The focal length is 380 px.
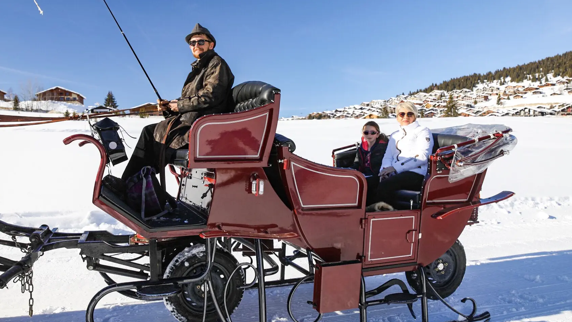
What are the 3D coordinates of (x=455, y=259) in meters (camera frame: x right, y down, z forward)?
(1.67, 0.97, 3.77)

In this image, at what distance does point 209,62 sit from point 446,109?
138 feet

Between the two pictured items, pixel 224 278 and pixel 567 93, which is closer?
pixel 224 278

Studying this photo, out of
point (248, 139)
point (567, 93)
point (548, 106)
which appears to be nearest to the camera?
point (248, 139)

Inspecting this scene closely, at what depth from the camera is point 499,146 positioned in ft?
11.1

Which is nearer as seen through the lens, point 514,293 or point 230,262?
point 230,262

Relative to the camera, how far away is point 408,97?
213 feet

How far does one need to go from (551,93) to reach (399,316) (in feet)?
269

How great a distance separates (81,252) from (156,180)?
717 mm

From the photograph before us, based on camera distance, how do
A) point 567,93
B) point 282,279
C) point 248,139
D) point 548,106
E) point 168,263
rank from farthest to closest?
1. point 567,93
2. point 548,106
3. point 282,279
4. point 168,263
5. point 248,139

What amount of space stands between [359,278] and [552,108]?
5707cm

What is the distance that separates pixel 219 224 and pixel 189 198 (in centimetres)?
86

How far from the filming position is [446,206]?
10.9ft

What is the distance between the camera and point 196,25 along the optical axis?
332cm

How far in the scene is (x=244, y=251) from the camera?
3684 mm

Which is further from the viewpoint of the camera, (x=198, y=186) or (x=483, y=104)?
(x=483, y=104)

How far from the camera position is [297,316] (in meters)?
3.35

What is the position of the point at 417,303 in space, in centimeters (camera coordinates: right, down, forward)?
(129, 140, 374)

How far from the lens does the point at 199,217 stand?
274 centimetres

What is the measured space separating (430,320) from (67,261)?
3.80m

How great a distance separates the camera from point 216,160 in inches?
97.3

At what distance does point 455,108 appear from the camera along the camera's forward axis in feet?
137

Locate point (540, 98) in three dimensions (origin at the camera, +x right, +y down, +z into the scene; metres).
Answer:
(42.89, -10.61, 64.60)
